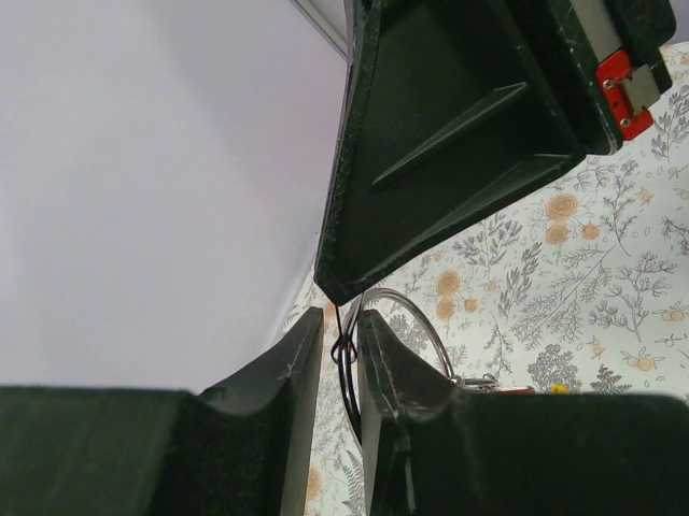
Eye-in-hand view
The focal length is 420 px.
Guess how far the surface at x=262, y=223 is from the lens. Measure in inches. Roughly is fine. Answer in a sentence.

The camera sees the surface at x=262, y=223 at a depth of 32 in.

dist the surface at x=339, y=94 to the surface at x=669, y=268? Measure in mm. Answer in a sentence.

The direct distance between the surface at x=339, y=94 and the surface at x=669, y=268 works out to 687 mm.

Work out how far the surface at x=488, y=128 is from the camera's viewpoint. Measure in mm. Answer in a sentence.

The distance between the lens and the surface at x=488, y=128 is 116 mm.

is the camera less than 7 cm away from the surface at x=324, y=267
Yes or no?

No.

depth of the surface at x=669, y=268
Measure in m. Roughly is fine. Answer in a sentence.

The distance from the camera to the surface at x=669, y=268 is 0.43 m.

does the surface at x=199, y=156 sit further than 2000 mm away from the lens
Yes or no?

No.

